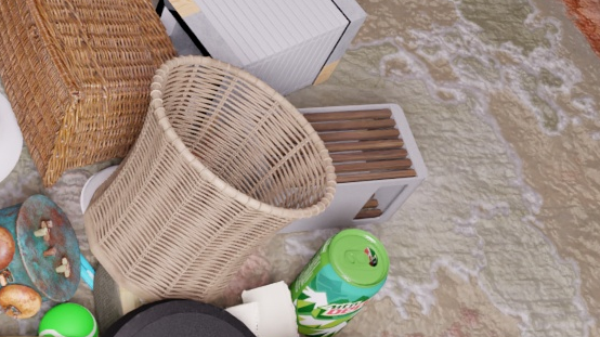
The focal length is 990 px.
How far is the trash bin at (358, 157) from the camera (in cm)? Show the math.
Edges: (397, 104), (283, 232)
Actual size ≈ 21.9 cm
Size in the image = √((397 - 283)² + (232 - 104)²) = 171 px
Depth = focal length × actual size / size in the image = 990 × 21.9 / 171 = 126.8 cm
